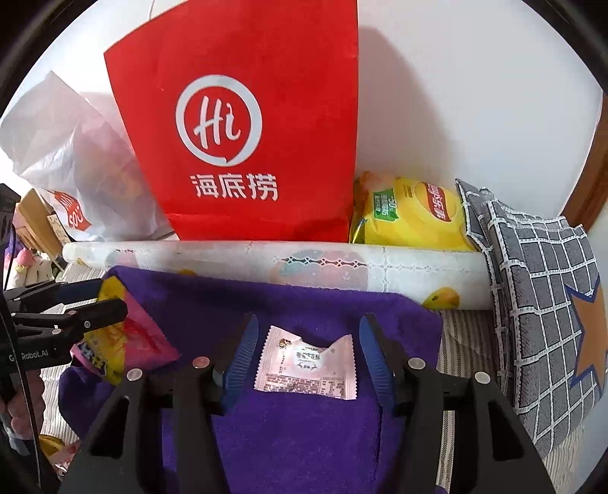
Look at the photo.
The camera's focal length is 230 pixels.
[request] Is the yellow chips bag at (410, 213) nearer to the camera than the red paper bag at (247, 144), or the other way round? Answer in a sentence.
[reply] The red paper bag is nearer.
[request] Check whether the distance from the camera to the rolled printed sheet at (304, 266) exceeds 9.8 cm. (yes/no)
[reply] yes
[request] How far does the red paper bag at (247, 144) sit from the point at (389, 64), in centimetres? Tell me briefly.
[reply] Just about 18.4 cm.
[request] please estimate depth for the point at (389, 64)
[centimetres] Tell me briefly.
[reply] 17.9 cm from the camera.
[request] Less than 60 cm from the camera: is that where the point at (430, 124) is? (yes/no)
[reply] yes
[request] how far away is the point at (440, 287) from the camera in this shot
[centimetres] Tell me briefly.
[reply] Around 18.9 cm.
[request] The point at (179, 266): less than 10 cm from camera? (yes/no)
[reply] no
